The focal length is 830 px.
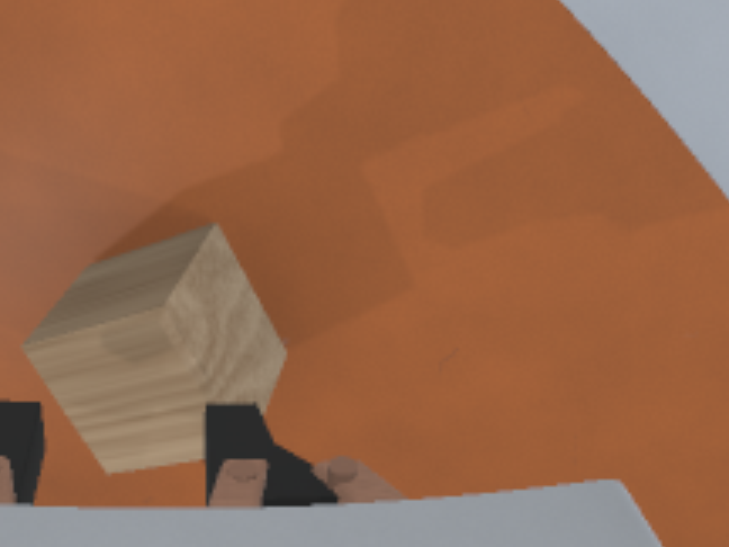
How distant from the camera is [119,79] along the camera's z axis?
0.504 feet

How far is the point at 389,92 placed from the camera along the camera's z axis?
0.148m

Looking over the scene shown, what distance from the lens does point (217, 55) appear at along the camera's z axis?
149 mm

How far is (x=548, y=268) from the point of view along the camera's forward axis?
16.3 cm

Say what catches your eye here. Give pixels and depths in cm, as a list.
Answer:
- block (156,349): 14.3 cm

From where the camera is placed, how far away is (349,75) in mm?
148

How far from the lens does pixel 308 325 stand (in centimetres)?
17.8

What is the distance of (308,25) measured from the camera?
5.65 inches
